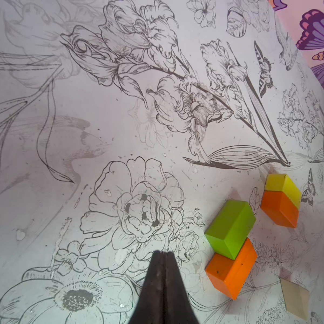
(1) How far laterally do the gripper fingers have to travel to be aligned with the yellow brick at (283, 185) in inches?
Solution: right by 7.3in
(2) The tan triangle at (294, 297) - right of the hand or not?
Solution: yes
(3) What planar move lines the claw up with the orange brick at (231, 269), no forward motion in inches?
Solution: right by 3.0in, down by 4.2in
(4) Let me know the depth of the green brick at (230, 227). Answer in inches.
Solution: 8.3in
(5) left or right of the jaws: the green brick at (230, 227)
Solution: right
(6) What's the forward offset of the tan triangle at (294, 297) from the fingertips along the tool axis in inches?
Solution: 4.1in
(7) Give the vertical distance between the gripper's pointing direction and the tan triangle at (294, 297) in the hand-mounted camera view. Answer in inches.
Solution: down by 9.1in
